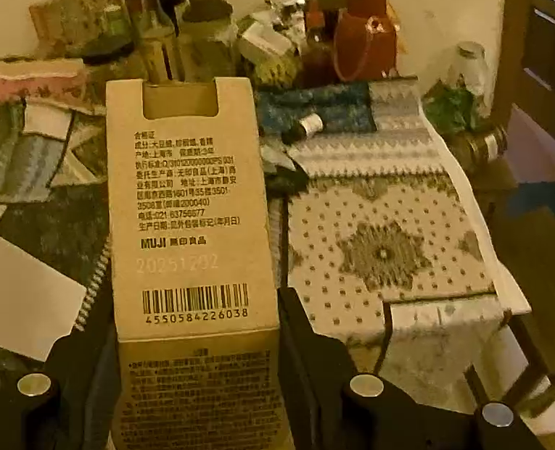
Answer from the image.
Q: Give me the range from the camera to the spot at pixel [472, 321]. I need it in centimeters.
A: I'd say 41.4 centimeters.
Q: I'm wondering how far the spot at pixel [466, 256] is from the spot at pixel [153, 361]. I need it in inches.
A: I get 17.5 inches.
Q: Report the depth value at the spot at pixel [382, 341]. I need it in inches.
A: I'd say 16.8 inches.
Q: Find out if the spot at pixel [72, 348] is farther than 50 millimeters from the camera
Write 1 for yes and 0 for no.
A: 1
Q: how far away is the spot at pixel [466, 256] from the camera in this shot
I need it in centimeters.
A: Looks like 47.3 centimeters.
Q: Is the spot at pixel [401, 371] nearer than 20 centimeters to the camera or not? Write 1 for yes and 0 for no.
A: 0
